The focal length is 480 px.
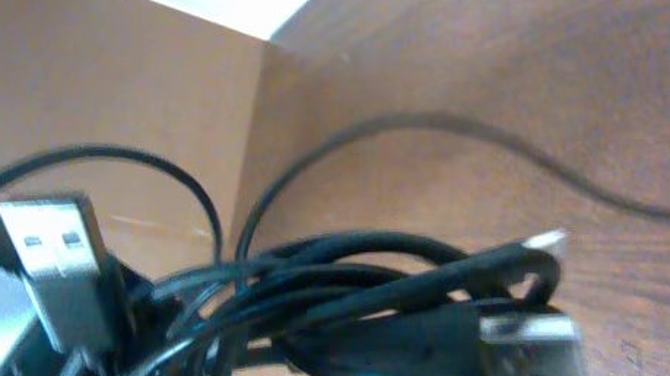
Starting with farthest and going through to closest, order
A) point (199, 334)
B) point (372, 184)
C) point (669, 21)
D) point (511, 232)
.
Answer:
point (372, 184) > point (511, 232) > point (669, 21) > point (199, 334)

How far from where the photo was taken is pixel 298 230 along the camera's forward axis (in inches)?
24.99

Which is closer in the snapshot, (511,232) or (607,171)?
(607,171)

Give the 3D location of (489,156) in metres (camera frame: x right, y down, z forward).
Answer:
(0.113, -0.023, 0.360)

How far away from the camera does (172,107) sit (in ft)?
2.858

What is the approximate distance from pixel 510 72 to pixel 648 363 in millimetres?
213

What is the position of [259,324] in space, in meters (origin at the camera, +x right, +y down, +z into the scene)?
(-0.016, 0.029, 0.097)

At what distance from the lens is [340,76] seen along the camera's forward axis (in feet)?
2.044

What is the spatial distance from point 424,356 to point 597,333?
0.212m

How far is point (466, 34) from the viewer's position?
0.416m

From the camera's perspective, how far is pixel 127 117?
32.80 inches

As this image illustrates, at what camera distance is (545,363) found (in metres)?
0.088

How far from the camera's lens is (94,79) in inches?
31.89

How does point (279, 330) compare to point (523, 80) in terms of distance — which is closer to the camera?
point (279, 330)

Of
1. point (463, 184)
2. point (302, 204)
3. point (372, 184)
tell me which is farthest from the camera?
point (302, 204)

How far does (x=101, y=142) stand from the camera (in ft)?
2.657

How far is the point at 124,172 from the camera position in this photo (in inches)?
32.68

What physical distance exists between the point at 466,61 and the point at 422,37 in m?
0.083

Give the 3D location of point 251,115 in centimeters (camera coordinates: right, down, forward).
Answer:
(-16.7, -14.3, 94.3)

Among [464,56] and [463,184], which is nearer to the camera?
[463,184]

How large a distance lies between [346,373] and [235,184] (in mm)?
856

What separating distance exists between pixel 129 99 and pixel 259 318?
841 millimetres

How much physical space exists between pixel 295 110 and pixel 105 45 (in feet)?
1.225
